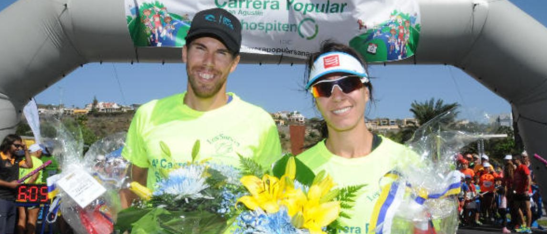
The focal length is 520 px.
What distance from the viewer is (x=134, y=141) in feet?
8.33

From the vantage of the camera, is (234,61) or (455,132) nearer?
(455,132)

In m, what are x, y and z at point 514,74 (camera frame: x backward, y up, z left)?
(-7.15, 0.59, -3.37)

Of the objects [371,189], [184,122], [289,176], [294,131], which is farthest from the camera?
[294,131]

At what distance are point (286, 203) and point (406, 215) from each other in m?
0.40

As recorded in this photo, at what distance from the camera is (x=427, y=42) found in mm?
7200

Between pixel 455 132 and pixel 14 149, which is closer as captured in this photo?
pixel 455 132

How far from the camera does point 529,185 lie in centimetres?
1027

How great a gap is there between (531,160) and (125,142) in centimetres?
704

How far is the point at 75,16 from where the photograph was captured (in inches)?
264

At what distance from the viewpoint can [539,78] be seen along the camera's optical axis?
705 cm

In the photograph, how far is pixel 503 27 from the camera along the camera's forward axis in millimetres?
6928

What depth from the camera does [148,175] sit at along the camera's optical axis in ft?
8.17

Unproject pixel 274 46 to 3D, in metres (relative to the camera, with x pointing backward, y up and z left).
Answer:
(-7.30, 1.00, -0.01)

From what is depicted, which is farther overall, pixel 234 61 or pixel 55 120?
pixel 234 61

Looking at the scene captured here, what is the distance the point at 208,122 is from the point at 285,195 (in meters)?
0.90

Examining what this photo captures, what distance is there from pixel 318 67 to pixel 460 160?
0.67 metres

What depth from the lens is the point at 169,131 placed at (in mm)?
2434

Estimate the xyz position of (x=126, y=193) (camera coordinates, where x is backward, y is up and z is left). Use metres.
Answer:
(-2.04, -0.30, 0.58)

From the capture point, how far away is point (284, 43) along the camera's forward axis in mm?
7316

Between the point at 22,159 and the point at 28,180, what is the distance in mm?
1167

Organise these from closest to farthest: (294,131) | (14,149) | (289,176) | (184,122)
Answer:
(289,176)
(184,122)
(294,131)
(14,149)

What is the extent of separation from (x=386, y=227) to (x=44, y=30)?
20.3 feet
